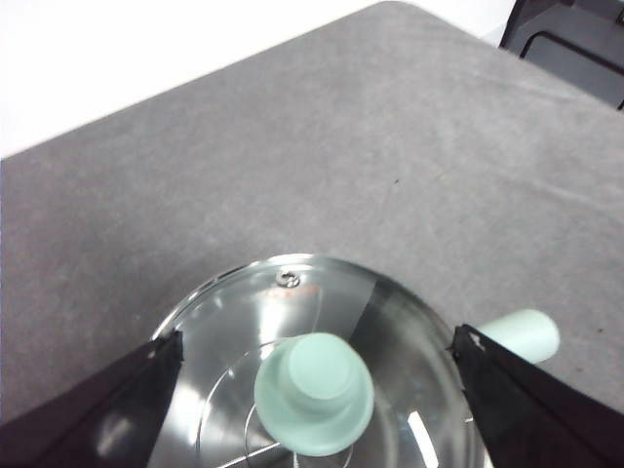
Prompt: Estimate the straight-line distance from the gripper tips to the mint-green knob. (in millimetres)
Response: My estimate: 50 millimetres.

